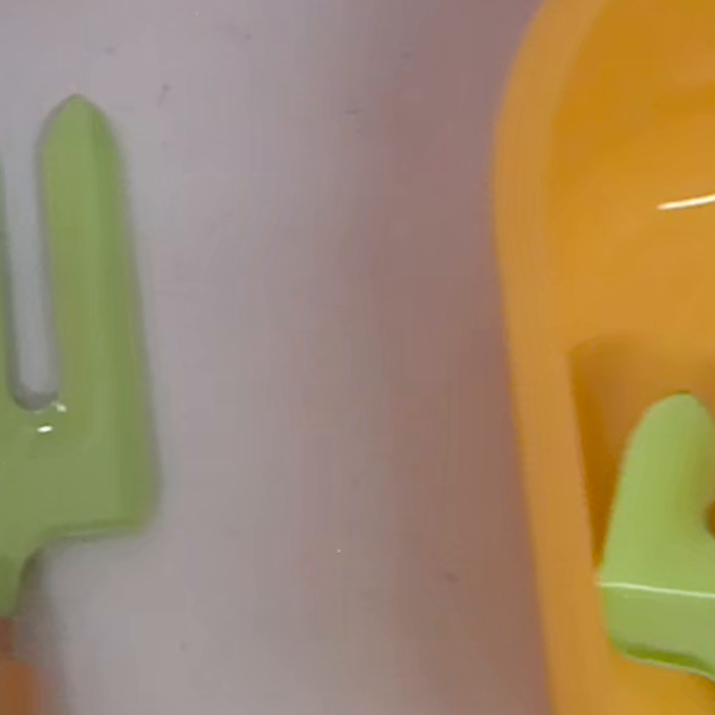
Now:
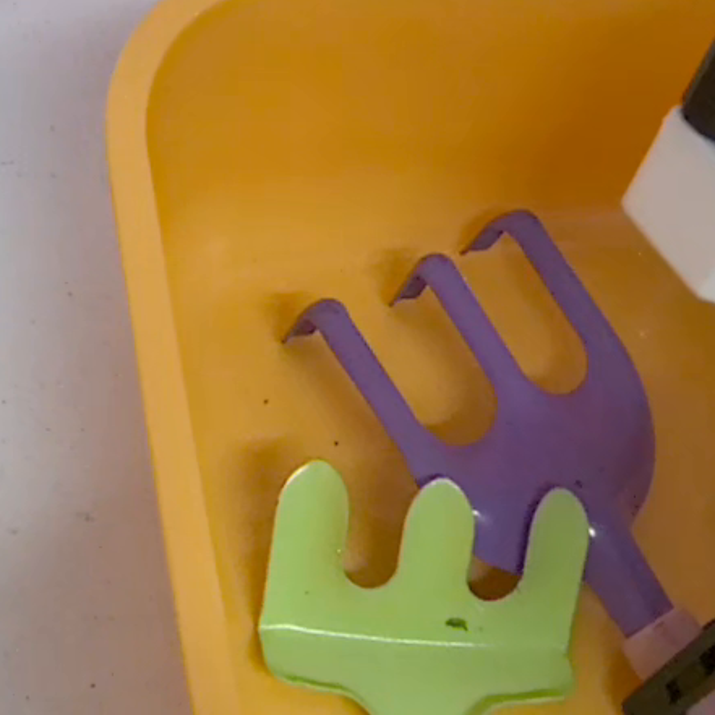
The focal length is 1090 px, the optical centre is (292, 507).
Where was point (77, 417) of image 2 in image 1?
[439, 451]
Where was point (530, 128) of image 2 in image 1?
out of view
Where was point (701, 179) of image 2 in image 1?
moved
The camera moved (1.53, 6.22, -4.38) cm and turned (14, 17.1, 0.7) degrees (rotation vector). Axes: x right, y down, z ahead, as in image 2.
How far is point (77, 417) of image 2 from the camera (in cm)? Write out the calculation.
In image 1: (439, 451)
Lens distortion: small
Without the rotation = (439, 451) rotated by (-14, -17.1, -0.7) degrees = (110, 723)
Parallax in y = 723 − 417 = 306 px
Pixels from centre = 723 − 507 = 216 px
Depth = (focal length × move down − pixels from centre × move ahead) ÷ parallax = (1090 × 6.22 − 216 × (-4.38)) ÷ 306 = (6779.8 − (-946.08)) ÷ 306 = 7725.88 ÷ 306 = 25.2 cm
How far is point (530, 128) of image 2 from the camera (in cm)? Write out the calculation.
In image 1: out of view, so can't triangulate
Estimated depth ≈ 28.7 cm
